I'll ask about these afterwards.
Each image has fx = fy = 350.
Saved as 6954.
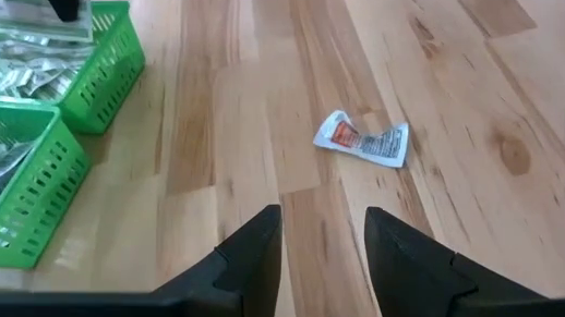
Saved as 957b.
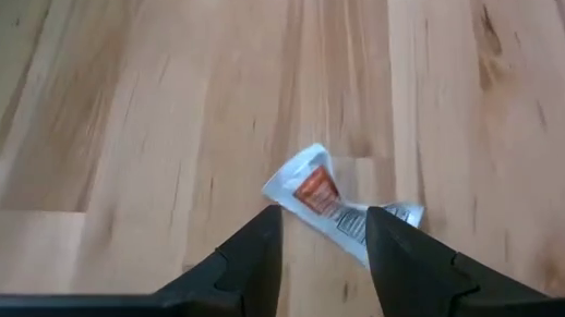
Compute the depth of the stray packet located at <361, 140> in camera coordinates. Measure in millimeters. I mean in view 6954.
246 millimetres.
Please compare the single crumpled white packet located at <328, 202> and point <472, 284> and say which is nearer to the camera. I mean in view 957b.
Point <472, 284>.
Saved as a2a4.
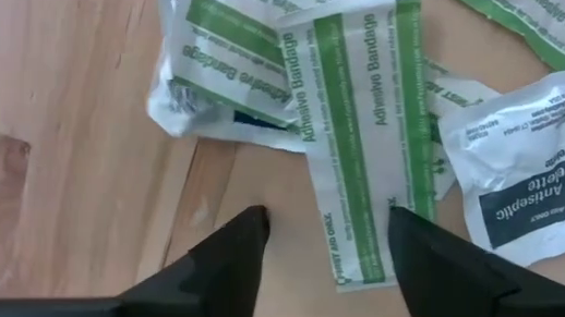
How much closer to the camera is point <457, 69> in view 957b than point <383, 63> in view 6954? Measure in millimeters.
110 millimetres.
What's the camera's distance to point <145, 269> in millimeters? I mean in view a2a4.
87 millimetres.
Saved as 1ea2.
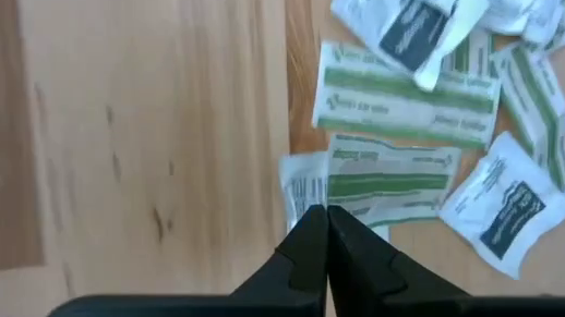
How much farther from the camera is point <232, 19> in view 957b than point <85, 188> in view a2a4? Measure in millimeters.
101 millimetres.
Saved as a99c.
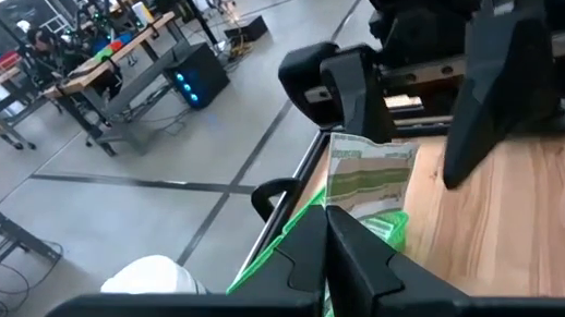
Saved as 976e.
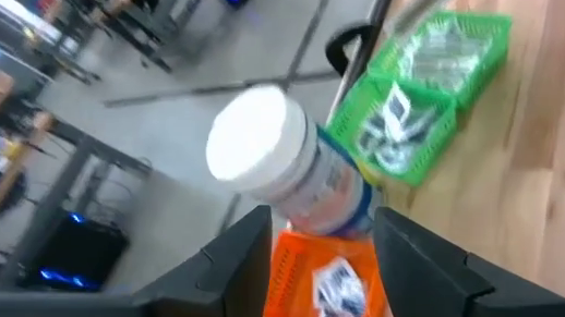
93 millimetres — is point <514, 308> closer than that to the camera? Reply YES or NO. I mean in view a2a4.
YES.
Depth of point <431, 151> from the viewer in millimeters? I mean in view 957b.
156 millimetres.
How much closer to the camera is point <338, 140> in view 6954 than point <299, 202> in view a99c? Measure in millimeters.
384 millimetres.
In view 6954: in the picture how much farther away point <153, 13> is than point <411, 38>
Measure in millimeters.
100 millimetres.
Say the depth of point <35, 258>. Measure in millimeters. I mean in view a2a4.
86 millimetres.
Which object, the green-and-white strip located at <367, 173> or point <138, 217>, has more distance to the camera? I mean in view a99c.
Point <138, 217>.
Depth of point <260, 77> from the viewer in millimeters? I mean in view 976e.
2587 millimetres.
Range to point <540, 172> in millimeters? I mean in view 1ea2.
168 millimetres.
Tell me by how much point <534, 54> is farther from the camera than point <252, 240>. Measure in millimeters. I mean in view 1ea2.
26 millimetres.
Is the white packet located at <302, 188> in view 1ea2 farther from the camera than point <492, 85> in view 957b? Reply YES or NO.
NO.
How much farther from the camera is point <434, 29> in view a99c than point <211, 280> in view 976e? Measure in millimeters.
123 millimetres.
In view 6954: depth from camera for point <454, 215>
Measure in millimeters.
205 millimetres.
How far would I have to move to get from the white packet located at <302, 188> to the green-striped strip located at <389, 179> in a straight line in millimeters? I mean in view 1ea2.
38 millimetres.
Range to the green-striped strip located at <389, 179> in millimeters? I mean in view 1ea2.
147 millimetres.
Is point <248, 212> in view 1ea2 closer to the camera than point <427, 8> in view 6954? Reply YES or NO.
YES.
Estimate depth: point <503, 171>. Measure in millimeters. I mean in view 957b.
152 millimetres.
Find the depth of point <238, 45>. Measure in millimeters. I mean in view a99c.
4480 millimetres.
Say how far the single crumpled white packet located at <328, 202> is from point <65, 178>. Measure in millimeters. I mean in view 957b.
114 millimetres.
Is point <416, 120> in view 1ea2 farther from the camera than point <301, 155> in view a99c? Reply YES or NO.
NO.
